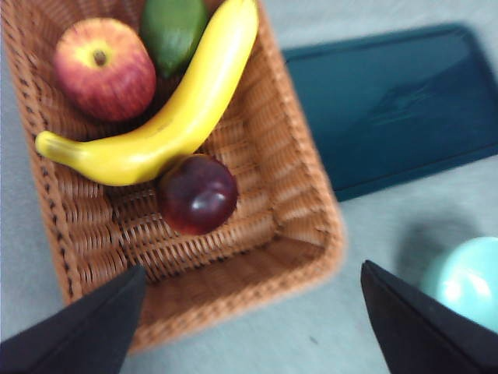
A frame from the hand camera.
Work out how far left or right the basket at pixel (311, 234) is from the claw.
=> Right: 4.4 cm.
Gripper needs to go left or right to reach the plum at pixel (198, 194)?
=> Left.
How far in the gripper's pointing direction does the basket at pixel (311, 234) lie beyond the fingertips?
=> ~14.3 cm.
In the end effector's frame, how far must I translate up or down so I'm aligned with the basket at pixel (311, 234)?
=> Down: 6.2 cm.
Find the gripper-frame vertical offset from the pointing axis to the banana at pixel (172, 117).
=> Up: 2.6 cm.
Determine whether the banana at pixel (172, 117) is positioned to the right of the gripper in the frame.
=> No.
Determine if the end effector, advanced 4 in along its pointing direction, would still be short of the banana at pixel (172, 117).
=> Yes.
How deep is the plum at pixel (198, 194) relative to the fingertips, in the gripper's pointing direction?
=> ~12.2 cm.
